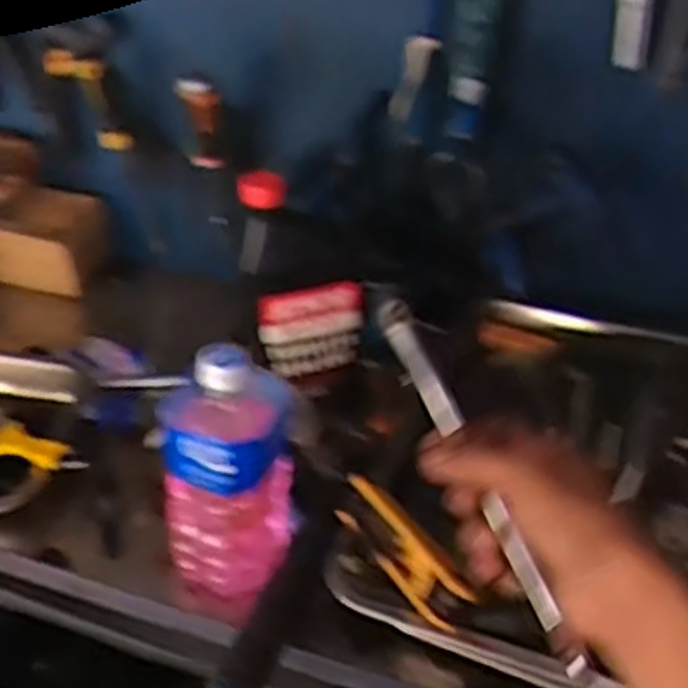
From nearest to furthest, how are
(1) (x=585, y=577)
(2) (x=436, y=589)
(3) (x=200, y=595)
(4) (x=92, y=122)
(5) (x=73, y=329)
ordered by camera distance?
(1) (x=585, y=577) < (2) (x=436, y=589) < (3) (x=200, y=595) < (4) (x=92, y=122) < (5) (x=73, y=329)

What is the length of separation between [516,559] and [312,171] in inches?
18.41

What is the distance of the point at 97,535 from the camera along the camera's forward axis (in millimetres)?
809

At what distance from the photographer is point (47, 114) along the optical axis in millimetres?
1026

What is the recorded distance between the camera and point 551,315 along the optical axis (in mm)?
900

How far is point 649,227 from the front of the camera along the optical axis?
849 millimetres

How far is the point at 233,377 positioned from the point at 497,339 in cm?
35.0

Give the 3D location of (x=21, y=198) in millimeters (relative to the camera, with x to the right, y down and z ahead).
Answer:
(-339, -153, 1018)

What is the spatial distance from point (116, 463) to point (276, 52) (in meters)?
0.415

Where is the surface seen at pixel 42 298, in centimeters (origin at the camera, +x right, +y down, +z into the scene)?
(-32.7, -4.9, 104.9)

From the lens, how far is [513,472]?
1.636 ft

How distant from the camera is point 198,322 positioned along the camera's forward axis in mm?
1110

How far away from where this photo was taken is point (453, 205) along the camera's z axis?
84.6cm

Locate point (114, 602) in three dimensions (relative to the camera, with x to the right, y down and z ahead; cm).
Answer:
(-18.3, 20.6, 77.5)

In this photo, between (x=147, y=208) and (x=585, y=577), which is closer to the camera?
(x=585, y=577)

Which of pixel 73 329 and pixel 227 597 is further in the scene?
pixel 73 329

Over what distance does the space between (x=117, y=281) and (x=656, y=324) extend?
589 mm

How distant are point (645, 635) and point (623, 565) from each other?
0.033 meters

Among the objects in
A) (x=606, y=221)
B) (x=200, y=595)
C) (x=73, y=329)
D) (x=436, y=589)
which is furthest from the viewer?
(x=73, y=329)

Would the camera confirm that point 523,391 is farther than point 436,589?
Yes

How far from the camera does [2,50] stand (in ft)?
3.317

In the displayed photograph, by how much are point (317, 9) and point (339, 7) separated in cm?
2.3

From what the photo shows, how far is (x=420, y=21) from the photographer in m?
0.854
